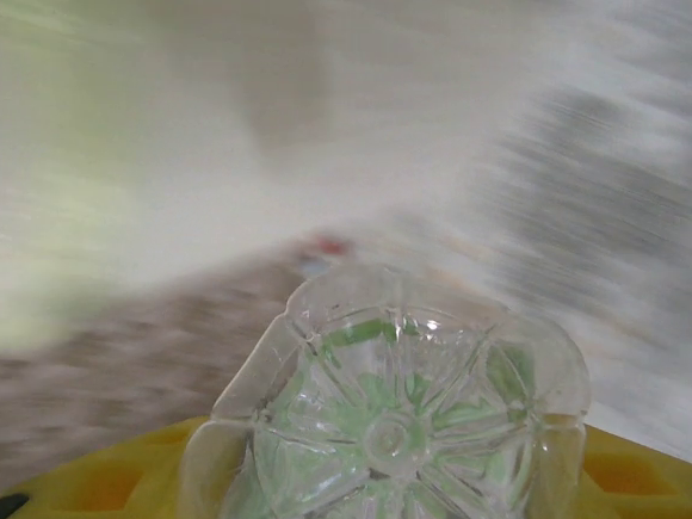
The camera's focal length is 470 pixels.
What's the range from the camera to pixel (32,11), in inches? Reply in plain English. 5.3 inches, roughly.
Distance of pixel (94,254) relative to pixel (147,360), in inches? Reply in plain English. About 19.1 inches apart.
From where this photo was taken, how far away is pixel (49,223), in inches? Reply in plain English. The camera is 6.7 inches from pixel (49,223).
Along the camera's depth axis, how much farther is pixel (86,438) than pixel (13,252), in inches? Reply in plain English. About 19.3 inches further away.
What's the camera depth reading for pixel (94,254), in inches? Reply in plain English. 7.4 inches.
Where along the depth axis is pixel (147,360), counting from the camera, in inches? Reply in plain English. Close to 24.5 inches.
